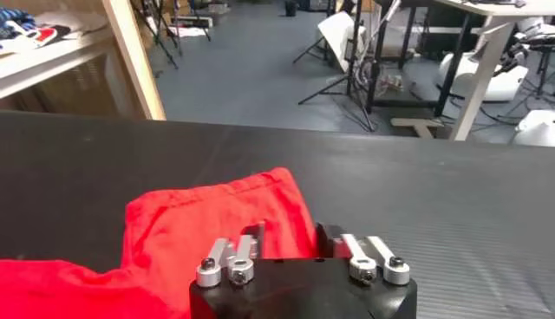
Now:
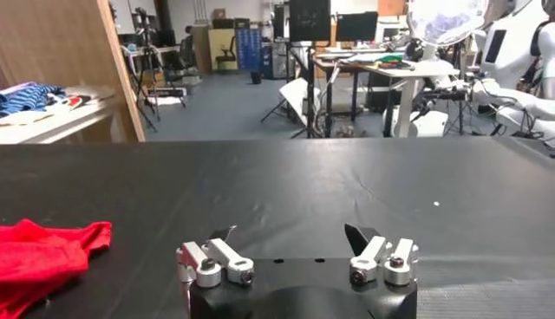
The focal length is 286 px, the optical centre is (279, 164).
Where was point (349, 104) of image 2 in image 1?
[398, 47]
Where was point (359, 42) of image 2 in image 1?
out of view
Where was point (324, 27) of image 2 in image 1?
out of view
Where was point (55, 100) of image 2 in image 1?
[17, 32]
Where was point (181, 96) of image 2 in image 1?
[206, 27]
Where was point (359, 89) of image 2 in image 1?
[413, 29]
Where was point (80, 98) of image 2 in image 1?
[55, 29]
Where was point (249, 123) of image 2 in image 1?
[279, 64]
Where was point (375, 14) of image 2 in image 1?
out of view
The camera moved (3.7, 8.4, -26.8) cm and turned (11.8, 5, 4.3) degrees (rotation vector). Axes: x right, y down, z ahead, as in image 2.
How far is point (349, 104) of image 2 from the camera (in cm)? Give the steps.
Same point in image 1: (398, 47)
Lens distortion: small
With the camera's turn undone = (398, 47) rotated by (-11.8, -5, -4.3) degrees = (357, 107)
Disparity in x = 357 - 349 = 8 px, too small to triangulate
Depth ~ 371.2 cm
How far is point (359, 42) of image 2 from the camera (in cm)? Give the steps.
Same point in image 1: out of view, so can't triangulate
Depth ~ 374.1 cm
